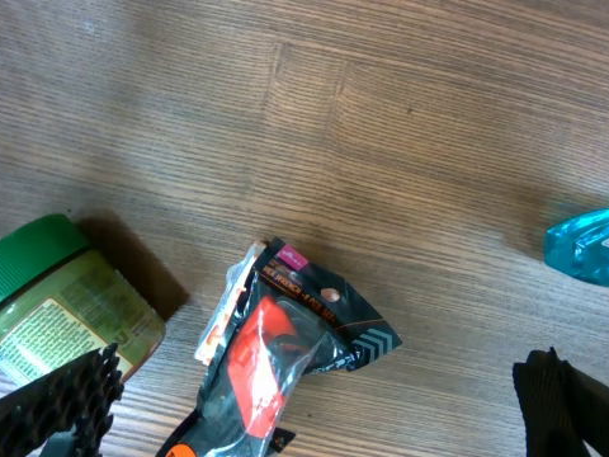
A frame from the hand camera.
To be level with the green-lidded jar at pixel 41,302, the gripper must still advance 2.9 inches.
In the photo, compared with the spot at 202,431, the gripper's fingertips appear higher.
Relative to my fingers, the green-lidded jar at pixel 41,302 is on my left.
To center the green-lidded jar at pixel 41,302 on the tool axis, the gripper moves 4.7 inches left and 1.4 inches down.
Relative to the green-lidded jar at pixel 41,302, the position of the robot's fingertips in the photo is lower.
